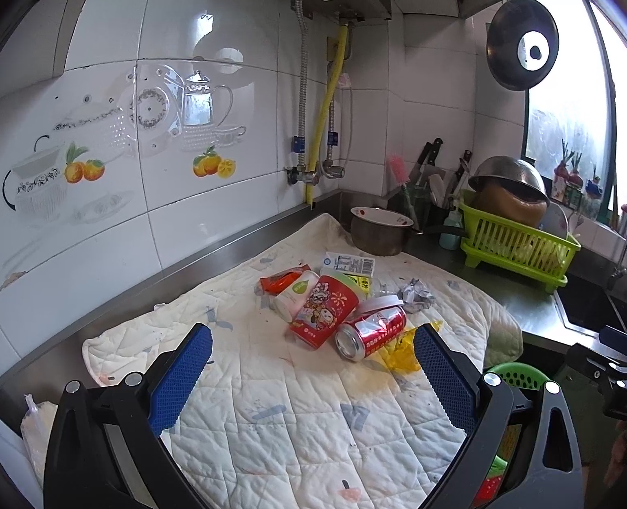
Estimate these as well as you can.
**Looking at this photo, what's the depth of the metal pot at pixel (378,232)?
A. 137 cm
B. 44 cm
C. 64 cm
D. 94 cm**
C.

**Not the pixel distance, the real one: how far is the red soda can at pixel (370,332) from the white quilted mat at pixel (294,403)?
A. 15 cm
B. 7 cm**
A.

**camera to the white milk carton at pixel (349,263) distance pls
A. 52 cm
B. 36 cm
C. 17 cm
D. 25 cm**
A.

**Identify whichever of the crumpled paper ball at pixel (415,295) and the white quilted mat at pixel (294,403) lies farther from the camera.
A. the crumpled paper ball
B. the white quilted mat**
A.

**Find the real distance, not the image one, between the yellow plastic wrapper at pixel (400,350) and the crumpled paper ball at pixel (415,295).
A. 14 cm
B. 29 cm
C. 20 cm**
A.

